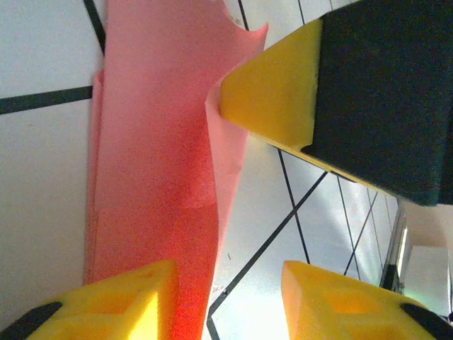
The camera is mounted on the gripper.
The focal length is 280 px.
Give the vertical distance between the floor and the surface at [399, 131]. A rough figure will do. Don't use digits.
eight centimetres

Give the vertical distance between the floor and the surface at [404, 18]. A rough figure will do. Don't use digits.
eight centimetres

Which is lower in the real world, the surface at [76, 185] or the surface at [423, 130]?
the surface at [76, 185]

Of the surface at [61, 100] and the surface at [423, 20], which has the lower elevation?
the surface at [61, 100]

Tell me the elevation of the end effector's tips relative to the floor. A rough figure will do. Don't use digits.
three centimetres

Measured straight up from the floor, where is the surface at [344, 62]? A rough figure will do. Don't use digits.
seven centimetres

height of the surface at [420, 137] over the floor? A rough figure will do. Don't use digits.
eight centimetres

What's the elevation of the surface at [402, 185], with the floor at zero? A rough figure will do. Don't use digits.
eight centimetres

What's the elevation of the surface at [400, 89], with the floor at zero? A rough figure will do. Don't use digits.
eight centimetres

